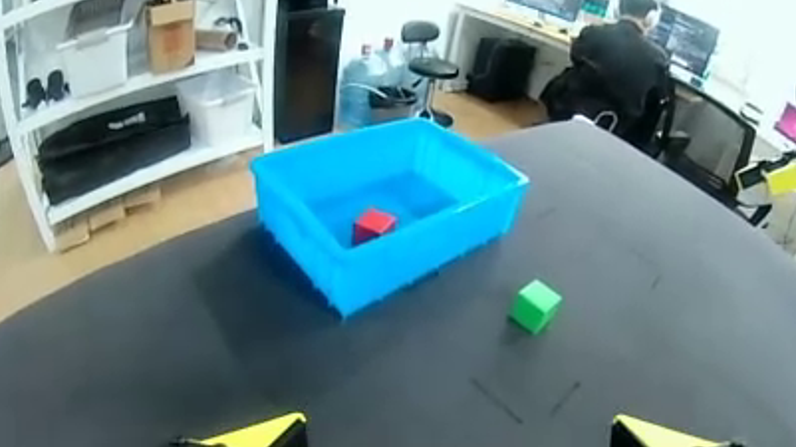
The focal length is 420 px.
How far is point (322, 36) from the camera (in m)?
1.692
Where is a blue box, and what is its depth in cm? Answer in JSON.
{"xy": [326, 271], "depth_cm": 31.3}
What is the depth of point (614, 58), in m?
1.656
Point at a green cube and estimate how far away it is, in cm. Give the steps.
Pixel: (534, 306)
Edges: (520, 329), (547, 284)
Span in the image = sqrt((547 - 520)**2 + (329 - 284)**2) = 52 px
Real span ~ 4.5 cm
Distance = focal length * real span / span in the image = 420 * 4.5 / 52 = 36.3 cm
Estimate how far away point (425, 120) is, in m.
0.475
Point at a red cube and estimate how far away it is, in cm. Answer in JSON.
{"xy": [374, 221], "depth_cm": 37.3}
